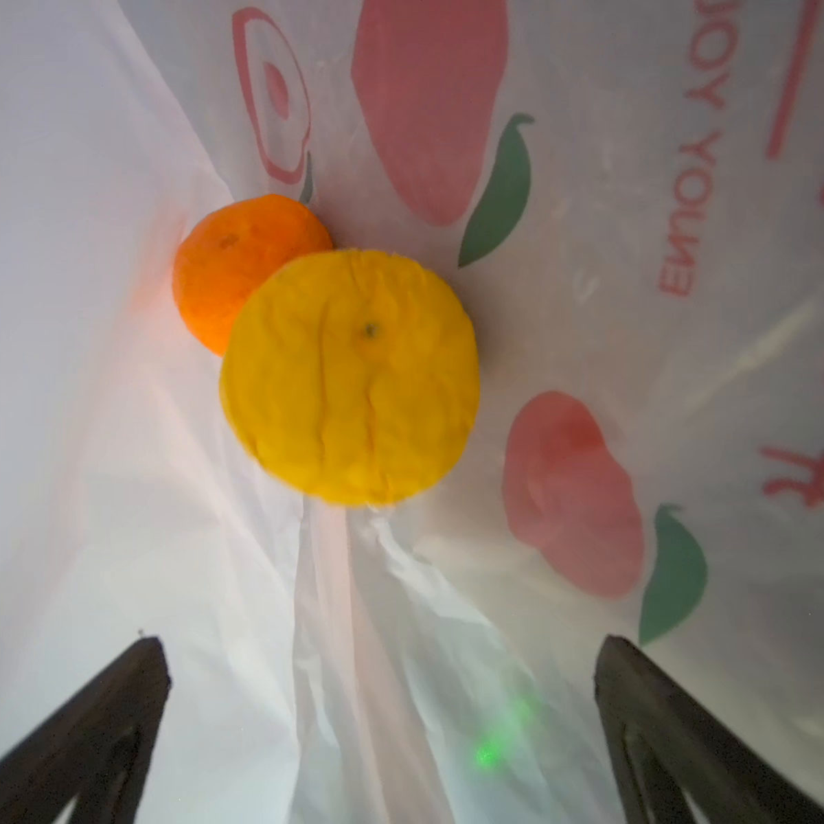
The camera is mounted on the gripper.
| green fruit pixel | Not in the image |
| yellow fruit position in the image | [351, 378] |
